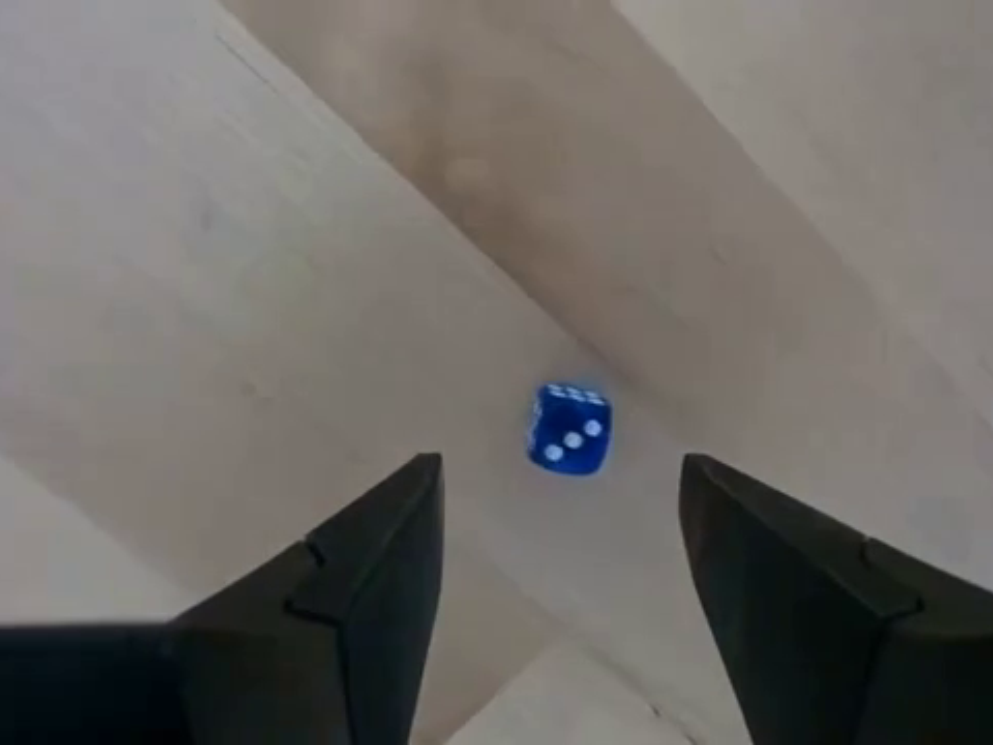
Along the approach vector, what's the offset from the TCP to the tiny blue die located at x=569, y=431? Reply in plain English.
2.1 cm along the approach axis.
